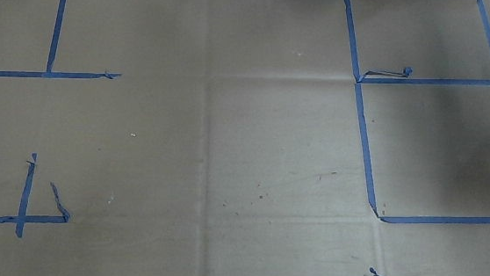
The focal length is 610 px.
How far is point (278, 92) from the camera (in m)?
0.959
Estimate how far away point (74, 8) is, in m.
1.031
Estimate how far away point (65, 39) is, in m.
0.995
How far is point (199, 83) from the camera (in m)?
0.964
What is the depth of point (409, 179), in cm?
90.3
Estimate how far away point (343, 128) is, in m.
0.939
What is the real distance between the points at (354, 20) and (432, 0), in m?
0.156
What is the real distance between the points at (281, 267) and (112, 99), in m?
0.365
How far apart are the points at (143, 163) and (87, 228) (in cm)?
12.3
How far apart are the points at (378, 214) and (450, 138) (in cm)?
17.8
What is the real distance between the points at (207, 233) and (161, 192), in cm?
9.2
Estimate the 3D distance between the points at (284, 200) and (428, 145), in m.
0.245
